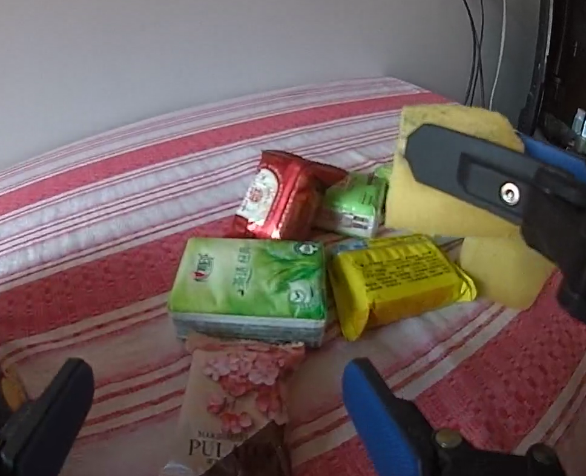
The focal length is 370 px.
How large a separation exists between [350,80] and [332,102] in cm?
13.8

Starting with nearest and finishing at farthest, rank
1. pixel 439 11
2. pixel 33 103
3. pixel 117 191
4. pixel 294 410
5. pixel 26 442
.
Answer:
pixel 26 442
pixel 294 410
pixel 117 191
pixel 33 103
pixel 439 11

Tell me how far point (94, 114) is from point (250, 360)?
1.297 ft

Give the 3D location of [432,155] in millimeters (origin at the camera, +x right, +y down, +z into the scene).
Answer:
(41, -24, 101)

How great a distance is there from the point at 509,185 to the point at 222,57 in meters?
0.463

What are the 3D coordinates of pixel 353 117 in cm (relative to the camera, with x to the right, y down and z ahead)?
(7.8, -14.6, 43.3)

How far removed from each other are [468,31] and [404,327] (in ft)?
2.798

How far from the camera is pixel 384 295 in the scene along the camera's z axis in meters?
0.173

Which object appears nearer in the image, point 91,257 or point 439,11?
point 91,257

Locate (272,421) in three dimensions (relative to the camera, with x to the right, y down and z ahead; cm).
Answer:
(-0.5, 6.9, 12.7)

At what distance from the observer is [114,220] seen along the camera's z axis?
0.829 feet

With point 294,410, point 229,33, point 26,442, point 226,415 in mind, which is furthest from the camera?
point 229,33

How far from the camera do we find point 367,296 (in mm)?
173

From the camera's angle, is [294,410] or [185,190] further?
[185,190]

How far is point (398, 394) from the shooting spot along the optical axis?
0.152 meters

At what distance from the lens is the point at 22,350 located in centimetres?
15.4

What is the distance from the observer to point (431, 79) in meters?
0.719

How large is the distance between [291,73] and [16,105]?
38.9 centimetres

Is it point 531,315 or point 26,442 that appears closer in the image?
point 26,442

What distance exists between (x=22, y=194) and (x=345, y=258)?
311 mm

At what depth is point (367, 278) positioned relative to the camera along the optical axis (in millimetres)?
182

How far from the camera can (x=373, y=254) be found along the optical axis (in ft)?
0.650

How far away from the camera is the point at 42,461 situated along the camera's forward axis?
57 millimetres
